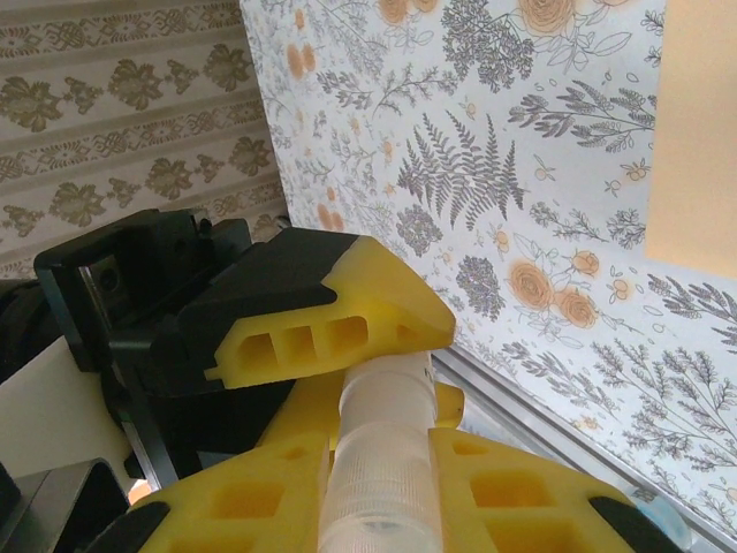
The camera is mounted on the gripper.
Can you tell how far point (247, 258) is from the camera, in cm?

13.7 centimeters

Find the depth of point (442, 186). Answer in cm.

39.2 centimeters

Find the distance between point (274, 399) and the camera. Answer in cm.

14.7 centimeters

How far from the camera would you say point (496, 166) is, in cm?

32.9 centimeters

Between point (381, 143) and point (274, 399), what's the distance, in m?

0.347 meters

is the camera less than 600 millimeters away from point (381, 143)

Yes

